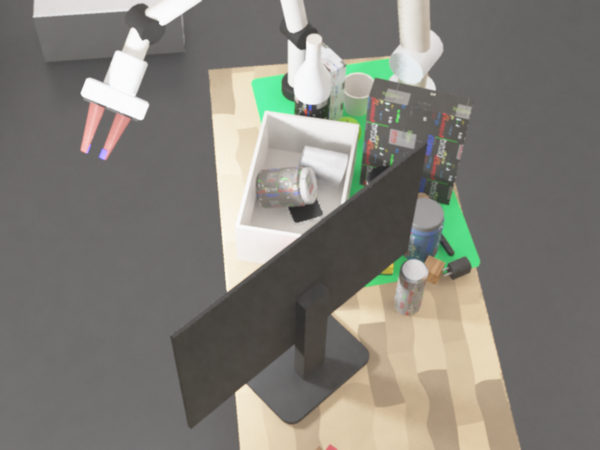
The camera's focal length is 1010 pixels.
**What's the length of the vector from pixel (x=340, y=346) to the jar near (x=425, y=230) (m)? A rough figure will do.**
They're about 0.3m apart.

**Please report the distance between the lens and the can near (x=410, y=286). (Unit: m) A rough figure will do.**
That's 1.9m.

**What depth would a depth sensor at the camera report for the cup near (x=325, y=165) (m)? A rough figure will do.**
It's 2.1m away.

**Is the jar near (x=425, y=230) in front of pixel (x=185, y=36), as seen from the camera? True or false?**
true

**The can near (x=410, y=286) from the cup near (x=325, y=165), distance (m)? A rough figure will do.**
Straight line: 0.4m.

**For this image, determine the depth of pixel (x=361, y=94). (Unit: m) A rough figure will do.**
Depth: 2.3m.

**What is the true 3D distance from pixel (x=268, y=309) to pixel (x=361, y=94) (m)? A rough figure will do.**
They're about 0.8m apart.

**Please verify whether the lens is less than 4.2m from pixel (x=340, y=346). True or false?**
true

